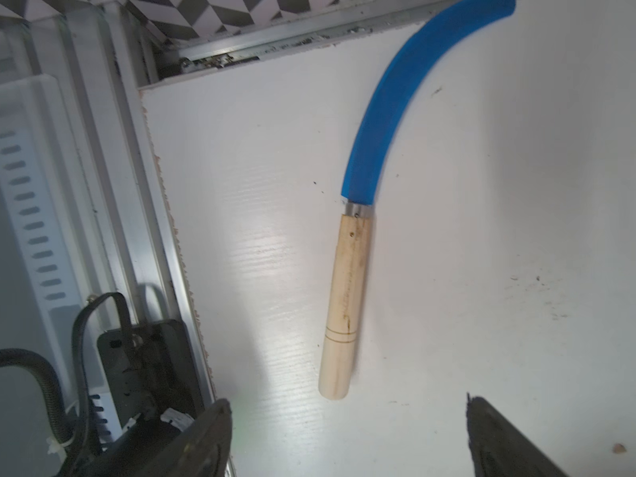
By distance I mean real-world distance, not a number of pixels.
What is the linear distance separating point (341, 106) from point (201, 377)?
0.235m

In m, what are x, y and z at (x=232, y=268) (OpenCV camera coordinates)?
(-0.068, 0.024, 0.219)

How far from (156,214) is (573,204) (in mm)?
320

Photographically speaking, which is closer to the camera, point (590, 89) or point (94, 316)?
point (590, 89)

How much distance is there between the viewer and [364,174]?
0.652 feet

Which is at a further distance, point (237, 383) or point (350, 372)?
point (237, 383)

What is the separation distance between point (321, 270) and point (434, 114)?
0.450 ft

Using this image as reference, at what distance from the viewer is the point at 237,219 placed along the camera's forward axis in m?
0.217

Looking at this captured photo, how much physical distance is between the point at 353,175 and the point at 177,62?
165mm

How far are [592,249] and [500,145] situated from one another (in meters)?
0.101

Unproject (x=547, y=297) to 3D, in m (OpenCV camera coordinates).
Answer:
(0.176, 0.042, 0.193)

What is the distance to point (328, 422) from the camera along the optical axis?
0.218 metres

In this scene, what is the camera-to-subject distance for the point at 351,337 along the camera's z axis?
0.196m

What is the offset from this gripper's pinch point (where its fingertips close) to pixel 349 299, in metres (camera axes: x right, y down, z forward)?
(0.018, -0.013, 0.099)

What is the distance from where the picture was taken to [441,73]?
0.193 metres

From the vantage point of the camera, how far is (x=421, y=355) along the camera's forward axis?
8.13 inches

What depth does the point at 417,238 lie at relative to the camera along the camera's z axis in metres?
0.202

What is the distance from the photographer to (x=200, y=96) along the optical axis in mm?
212

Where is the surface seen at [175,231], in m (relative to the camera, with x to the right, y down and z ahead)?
(-0.113, -0.004, 0.223)

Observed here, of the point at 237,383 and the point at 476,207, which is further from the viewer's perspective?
the point at 237,383

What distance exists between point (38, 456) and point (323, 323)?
28.4 cm

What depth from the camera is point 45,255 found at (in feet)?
0.744

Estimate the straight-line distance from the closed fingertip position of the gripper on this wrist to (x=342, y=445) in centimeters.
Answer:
16.8

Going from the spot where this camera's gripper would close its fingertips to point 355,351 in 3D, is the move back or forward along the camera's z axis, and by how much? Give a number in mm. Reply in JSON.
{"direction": "forward", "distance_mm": 119}

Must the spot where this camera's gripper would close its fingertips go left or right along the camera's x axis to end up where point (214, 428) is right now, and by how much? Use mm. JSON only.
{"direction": "left", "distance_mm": 38}
